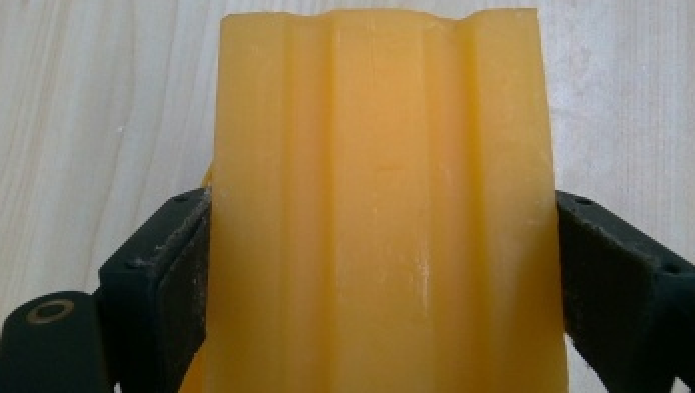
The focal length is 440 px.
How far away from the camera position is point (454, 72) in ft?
0.282

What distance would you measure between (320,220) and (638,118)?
16.2 centimetres

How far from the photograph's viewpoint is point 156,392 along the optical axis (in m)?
0.069

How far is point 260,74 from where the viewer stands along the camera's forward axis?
0.084 meters

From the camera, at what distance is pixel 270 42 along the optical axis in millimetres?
85

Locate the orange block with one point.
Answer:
(384, 216)

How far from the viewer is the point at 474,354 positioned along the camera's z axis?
7.8 cm

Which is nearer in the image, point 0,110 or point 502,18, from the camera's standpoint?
point 502,18

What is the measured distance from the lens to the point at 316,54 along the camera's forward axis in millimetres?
86

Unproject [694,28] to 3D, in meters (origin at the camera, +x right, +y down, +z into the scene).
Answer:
(0.146, -0.071, 0.183)

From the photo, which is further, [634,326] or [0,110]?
[0,110]

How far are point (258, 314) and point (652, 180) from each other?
0.559ft

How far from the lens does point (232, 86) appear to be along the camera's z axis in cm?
8.4

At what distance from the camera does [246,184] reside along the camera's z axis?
0.268 feet

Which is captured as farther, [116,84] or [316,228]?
[116,84]

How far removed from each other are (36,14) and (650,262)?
0.236m

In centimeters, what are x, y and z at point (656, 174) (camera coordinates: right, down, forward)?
(12.4, -0.9, 17.5)

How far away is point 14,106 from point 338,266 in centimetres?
18.1
